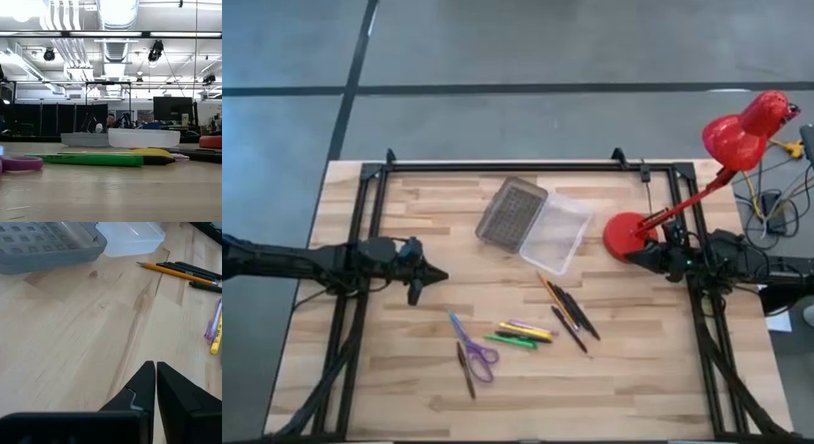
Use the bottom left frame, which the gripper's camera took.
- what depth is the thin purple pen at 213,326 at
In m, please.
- Roughly 0.279 metres
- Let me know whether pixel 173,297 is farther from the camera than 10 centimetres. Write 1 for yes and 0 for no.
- 1
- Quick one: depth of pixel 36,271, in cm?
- Roughly 21.5 centimetres
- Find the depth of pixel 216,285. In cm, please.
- Roughly 36.8 centimetres
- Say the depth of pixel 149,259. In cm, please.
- Roughly 32.9 centimetres
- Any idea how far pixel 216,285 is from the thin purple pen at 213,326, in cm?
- Roughly 13.4 centimetres
